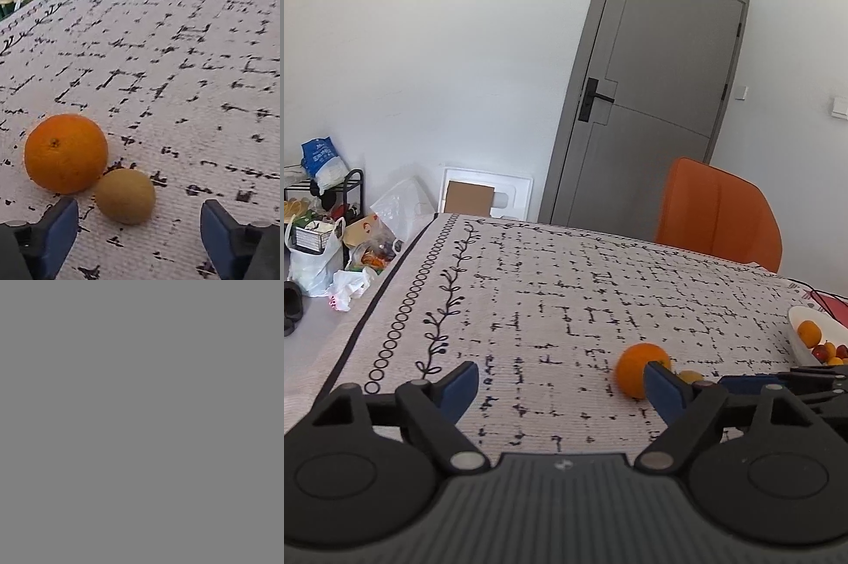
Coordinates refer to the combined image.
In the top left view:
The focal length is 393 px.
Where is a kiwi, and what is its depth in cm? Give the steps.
Pixel: (125, 196)
Edges: (94, 197), (156, 197)
Size in the image = 156 - 94 = 62 px
Real size ≈ 2.9 cm
Distance = focal length × real size / size in the image = 393 × 2.9 / 62 = 18.4 cm
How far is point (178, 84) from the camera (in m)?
0.256
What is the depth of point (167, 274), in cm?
15.6
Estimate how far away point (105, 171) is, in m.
0.208
